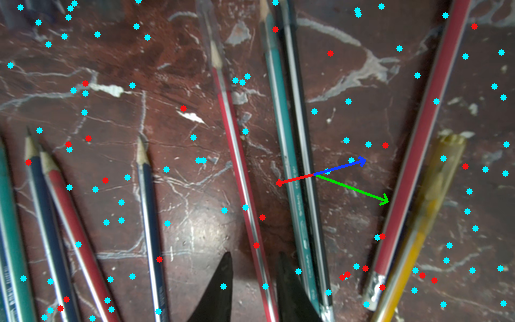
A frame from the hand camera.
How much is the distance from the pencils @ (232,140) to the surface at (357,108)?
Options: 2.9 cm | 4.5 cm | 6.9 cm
6.9 cm
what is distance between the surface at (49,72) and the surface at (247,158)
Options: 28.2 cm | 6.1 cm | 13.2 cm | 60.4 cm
13.2 cm
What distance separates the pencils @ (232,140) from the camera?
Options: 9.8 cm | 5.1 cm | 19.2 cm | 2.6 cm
9.8 cm
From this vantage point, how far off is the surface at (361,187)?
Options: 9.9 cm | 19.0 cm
9.9 cm
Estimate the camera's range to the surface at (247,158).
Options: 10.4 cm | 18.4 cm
10.4 cm
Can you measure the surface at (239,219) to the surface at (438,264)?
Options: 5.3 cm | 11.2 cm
11.2 cm
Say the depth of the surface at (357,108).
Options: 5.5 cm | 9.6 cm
9.6 cm
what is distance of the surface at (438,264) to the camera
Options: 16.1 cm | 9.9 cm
9.9 cm
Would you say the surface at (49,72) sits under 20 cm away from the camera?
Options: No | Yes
Yes
